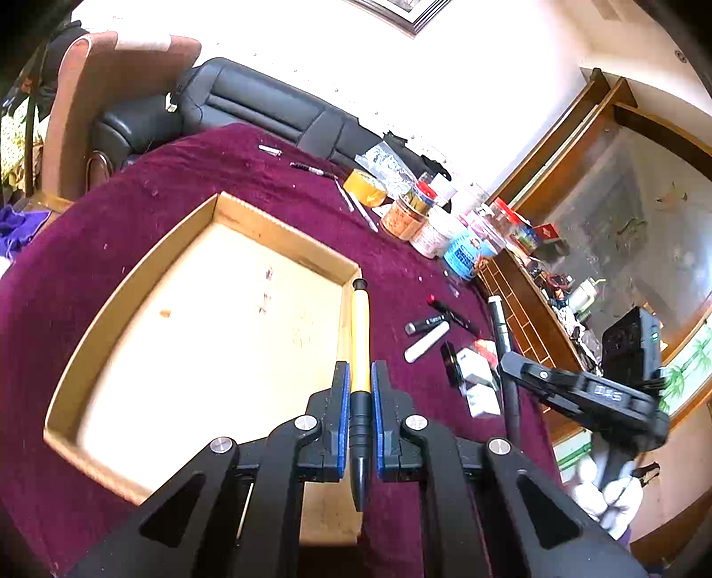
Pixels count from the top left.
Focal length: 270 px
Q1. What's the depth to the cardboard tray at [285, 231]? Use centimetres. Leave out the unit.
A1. 31.0

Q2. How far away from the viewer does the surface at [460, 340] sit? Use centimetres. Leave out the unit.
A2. 46.6

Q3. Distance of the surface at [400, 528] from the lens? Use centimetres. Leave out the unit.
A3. 17.6

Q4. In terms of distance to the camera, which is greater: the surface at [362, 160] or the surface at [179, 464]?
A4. surface at [362, 160]

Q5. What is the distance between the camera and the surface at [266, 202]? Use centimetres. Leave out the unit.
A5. 39.0

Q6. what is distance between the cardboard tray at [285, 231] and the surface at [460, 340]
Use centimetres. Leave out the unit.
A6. 34.8

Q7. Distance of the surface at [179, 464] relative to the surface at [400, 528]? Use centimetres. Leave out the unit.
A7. 18.6

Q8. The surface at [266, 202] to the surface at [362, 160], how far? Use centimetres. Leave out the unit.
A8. 111.4

